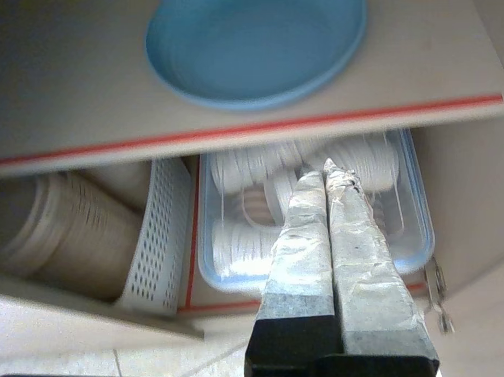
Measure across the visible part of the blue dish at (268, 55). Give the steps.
Physical span ~ 18.3 cm
Edge pixels: (147, 55), (352, 55)
Span in the image = 352 - 147 = 205 px
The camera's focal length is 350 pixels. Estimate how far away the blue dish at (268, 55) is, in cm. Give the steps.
Depth = focal length * physical span / span in the image = 350 * 18.3 / 205 = 31.2 cm
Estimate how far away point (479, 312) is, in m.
0.39
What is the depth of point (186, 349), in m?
0.69
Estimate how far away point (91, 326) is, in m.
0.39
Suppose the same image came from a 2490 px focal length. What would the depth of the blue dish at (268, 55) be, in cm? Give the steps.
Depth = focal length * physical span / span in the image = 2490 * 18.3 / 205 = 222.3 cm
